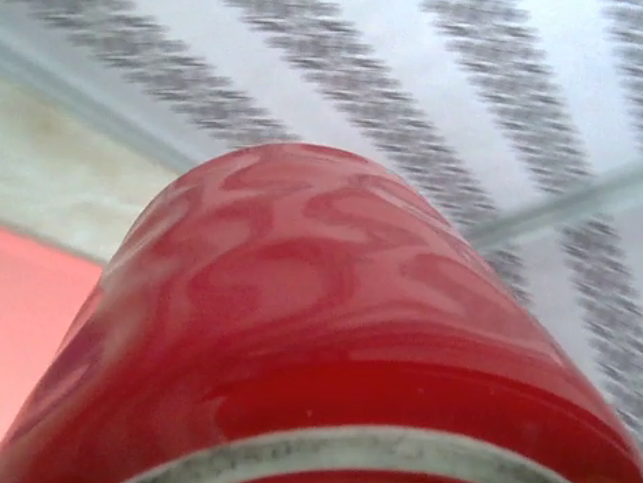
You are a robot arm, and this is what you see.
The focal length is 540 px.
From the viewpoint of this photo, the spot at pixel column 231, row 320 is 6 cm away.
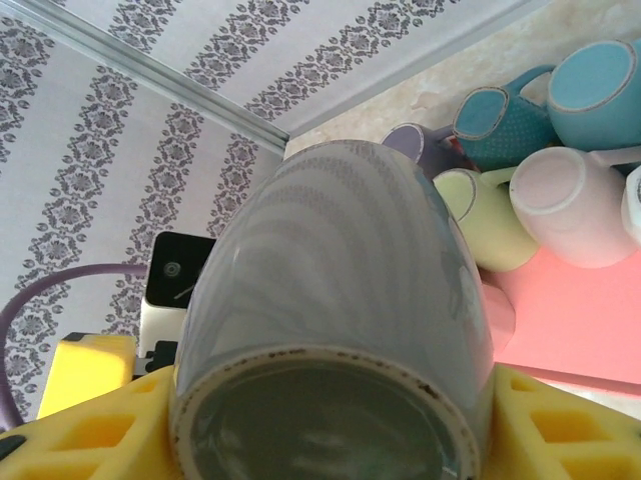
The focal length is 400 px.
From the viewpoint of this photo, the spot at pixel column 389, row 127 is 61 cm away.
